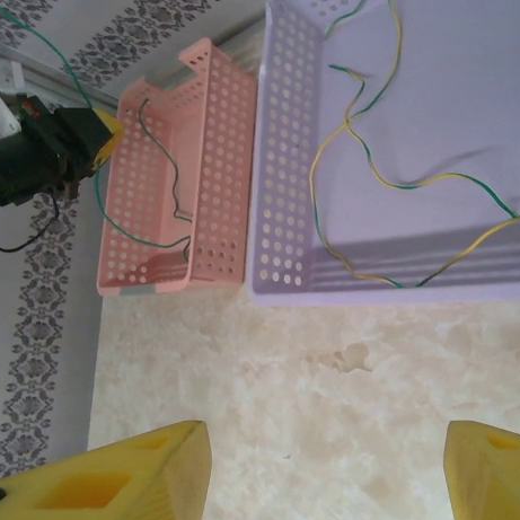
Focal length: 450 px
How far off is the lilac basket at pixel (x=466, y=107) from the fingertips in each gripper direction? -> 12 centimetres to the right, 4 centimetres up, 34 centimetres forward.
